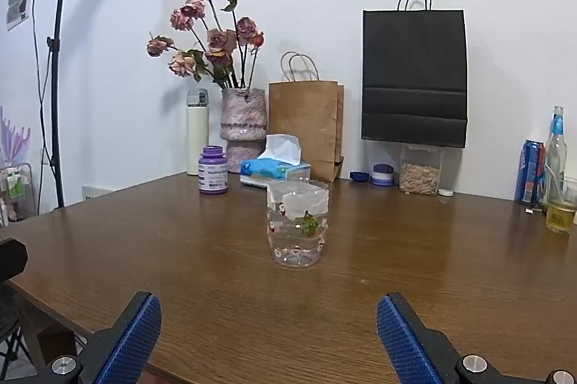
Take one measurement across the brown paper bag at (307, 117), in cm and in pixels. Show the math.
Physical span ≈ 21.0 cm
Edge pixels: (268, 116), (343, 118)
Span in pixels = √((343 - 268)² + (118 - 116)²) = 75 px
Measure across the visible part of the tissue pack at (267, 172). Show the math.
Physical span ≈ 16.2 cm
Edge pixels: (240, 172), (309, 172)
Span in pixels = 309 - 240 = 69 px
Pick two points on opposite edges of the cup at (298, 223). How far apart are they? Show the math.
Physical span ≈ 6.9 cm
Edge pixels: (266, 223), (327, 224)
Span in pixels = √((327 - 266)² + (224 - 223)²) = 61 px
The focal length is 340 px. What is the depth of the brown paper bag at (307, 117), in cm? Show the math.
Depth = focal length · physical span / span in pixels = 340 · 21.0 / 75 = 95.2 cm
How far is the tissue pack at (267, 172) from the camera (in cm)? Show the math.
Depth = focal length · physical span / span in pixels = 340 · 16.2 / 69 = 79.8 cm
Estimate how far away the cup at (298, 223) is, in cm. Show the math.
Depth = focal length · physical span / span in pixels = 340 · 6.9 / 61 = 38.5 cm
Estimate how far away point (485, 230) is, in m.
0.52
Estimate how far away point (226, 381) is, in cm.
21.7
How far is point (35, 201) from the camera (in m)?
1.70
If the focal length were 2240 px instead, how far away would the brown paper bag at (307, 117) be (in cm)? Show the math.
Depth = focal length · physical span / span in pixels = 2240 · 21.0 / 75 = 627.2 cm
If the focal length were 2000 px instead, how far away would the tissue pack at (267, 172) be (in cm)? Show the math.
Depth = focal length · physical span / span in pixels = 2000 · 16.2 / 69 = 469.6 cm
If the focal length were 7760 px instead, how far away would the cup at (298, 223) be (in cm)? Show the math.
Depth = focal length · physical span / span in pixels = 7760 · 6.9 / 61 = 877.8 cm
